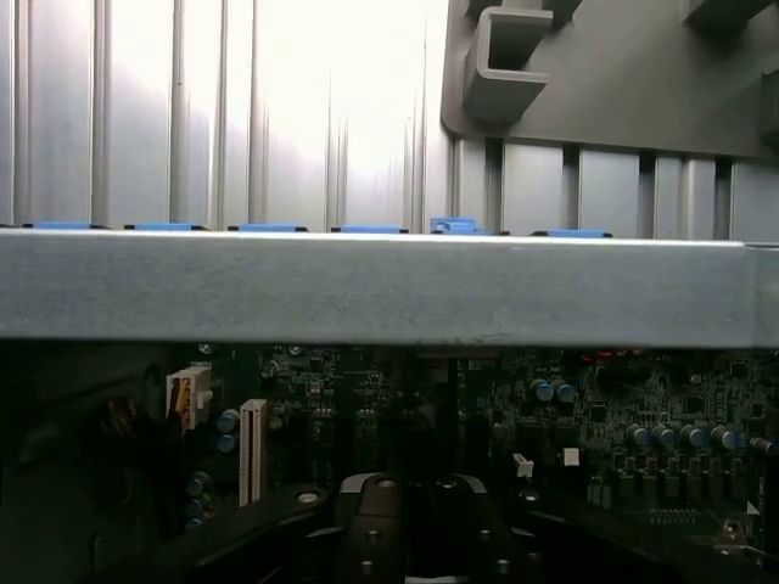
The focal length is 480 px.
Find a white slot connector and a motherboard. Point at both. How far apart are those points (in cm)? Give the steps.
White slot connector: at (188, 389), depth ≈ 19.9 cm
Motherboard: at (661, 437), depth ≈ 21.7 cm
Difference across the image ≈ 21.0 cm
Depth difference = 21.7 − 19.9 = 1.8 cm
Total distance = √(difference across the image² + depth difference²) = √(21.0² + 1.8²) = 21.1 cm
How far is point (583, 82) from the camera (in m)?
0.236
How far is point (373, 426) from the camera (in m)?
0.223
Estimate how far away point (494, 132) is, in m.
0.237
